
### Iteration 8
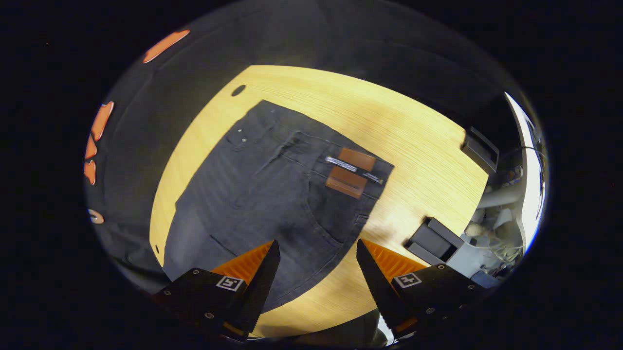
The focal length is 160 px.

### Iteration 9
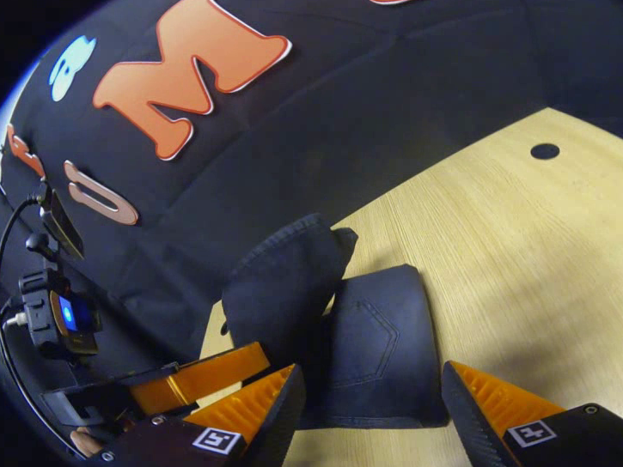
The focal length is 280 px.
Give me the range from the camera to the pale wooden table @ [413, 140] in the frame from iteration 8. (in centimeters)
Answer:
Approximately 19.3 cm.
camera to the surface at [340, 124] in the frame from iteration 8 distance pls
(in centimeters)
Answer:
23.6 cm, roughly.
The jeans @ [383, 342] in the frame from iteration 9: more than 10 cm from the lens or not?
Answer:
yes
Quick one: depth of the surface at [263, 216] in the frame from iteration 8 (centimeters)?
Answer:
It's about 22.7 cm away.
